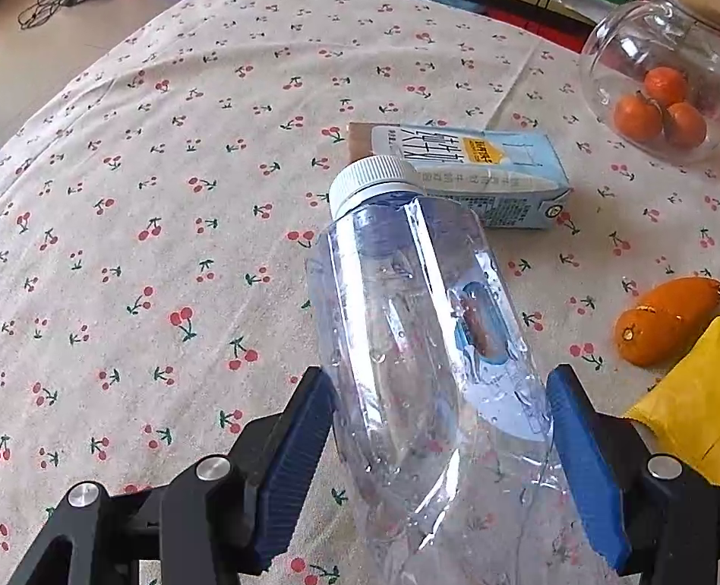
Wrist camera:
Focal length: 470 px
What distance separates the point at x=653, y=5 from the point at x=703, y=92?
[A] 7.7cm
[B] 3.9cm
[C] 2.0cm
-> A
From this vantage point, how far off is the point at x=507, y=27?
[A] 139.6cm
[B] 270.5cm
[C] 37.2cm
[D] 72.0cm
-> C
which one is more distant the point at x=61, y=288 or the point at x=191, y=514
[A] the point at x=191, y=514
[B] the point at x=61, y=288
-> B
